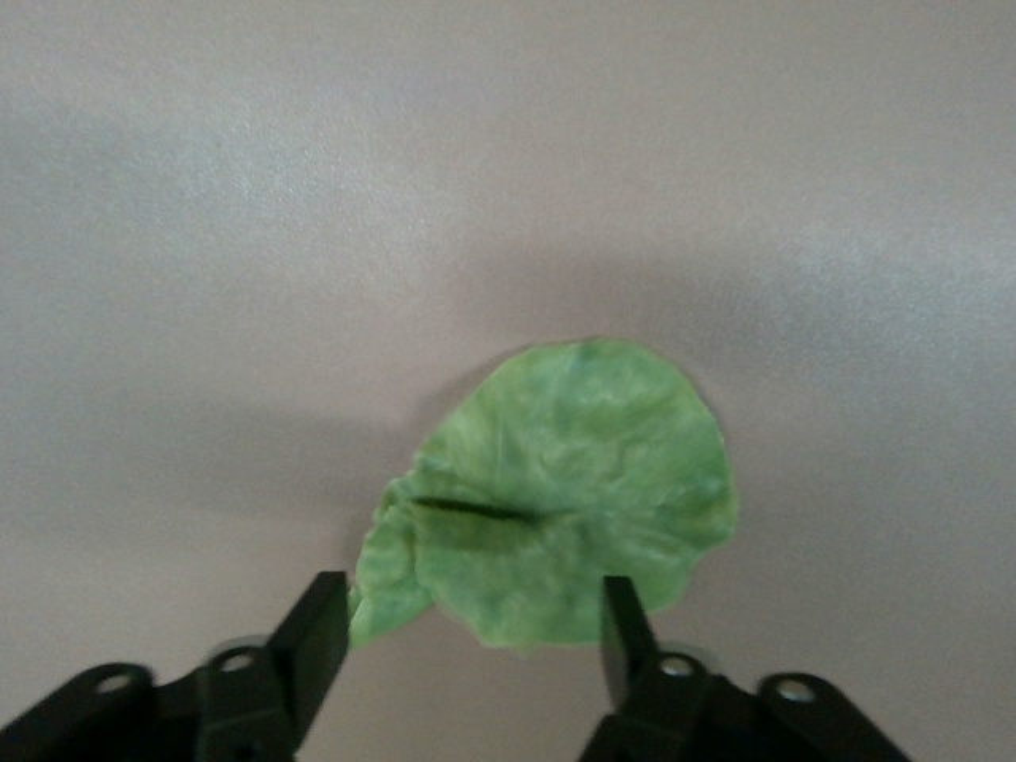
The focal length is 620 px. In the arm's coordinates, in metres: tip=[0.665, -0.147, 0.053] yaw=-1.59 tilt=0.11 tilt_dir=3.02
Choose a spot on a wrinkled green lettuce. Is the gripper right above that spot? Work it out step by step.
Wrinkled green lettuce: pixel (556, 510)
Going straight down, the gripper lands at: (483, 546)
Error right in the image ≈ 0.025 m
Error up in the image ≈ 0.010 m
Image right, in the arm's axes = (cos(yaw), sin(yaw)) = (cos(-1.59), sin(-1.59)) = (-0.019, -1.000)
Image up, in the arm's axes = (-sin(yaw), cos(yaw)) = (1.000, -0.019)
Move = error right × image right + error up × image up = 0.025 × (-0.019, -1.000) + 0.010 × (1.000, -0.019) = (0.010, -0.025) m
Target = tip + move = (0.665, -0.147) + (0.010, -0.025) = (0.675, -0.172) m
Length of the move = √(0.010² + (-0.025)²) = 0.027 m
Lined up (within 0.02 m)? 0.027 ≥ 0.02, so no
